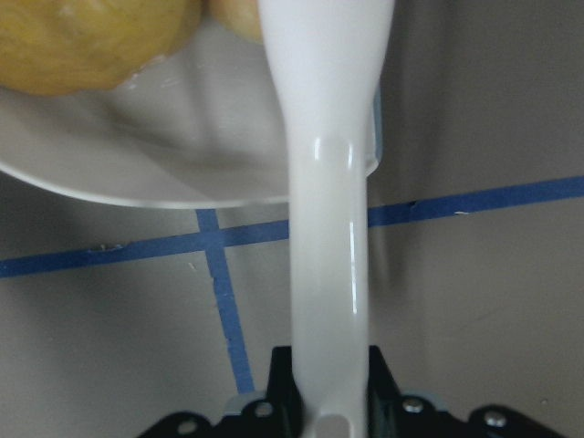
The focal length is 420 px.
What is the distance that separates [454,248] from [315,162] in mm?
113

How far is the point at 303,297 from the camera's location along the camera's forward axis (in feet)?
0.421

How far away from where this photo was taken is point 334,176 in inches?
4.85

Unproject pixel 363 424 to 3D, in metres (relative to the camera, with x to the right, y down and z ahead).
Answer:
(0.022, 0.063, 0.129)

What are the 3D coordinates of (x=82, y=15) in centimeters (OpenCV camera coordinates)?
(-6.7, -6.5, 13.3)

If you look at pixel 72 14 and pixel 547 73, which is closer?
pixel 72 14

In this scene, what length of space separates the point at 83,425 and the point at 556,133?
298 millimetres

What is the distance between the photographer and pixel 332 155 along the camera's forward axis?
0.123 meters

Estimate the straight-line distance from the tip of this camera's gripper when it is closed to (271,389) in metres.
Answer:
0.039

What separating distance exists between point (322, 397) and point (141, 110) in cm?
13.7

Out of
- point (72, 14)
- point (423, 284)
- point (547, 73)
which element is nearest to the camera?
point (72, 14)

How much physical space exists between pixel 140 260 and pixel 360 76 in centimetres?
15.0

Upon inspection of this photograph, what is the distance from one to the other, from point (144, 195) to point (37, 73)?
5.5 centimetres

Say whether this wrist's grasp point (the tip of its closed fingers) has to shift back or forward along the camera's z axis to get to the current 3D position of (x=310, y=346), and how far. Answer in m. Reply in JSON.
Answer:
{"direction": "back", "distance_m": 0.032}

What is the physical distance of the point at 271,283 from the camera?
8.51 inches

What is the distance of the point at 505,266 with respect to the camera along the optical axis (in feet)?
0.680

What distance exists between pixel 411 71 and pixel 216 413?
0.209m

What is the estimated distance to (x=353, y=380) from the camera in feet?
0.420

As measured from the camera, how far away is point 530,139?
18.8 cm

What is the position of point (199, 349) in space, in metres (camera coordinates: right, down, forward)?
(-0.051, 0.070, 0.231)

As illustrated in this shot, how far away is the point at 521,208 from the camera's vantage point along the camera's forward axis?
0.198m

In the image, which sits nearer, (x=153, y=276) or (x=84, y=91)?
(x=84, y=91)

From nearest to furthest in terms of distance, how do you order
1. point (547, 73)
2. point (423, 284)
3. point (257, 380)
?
point (547, 73)
point (423, 284)
point (257, 380)

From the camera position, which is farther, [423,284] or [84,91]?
[423,284]

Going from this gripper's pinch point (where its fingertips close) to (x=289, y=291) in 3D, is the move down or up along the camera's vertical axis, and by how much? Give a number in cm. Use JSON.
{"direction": "up", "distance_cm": 2.1}

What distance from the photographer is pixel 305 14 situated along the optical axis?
11.6 cm

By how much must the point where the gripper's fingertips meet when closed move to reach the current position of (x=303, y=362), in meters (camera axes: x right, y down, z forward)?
(-0.009, -0.014, -0.031)
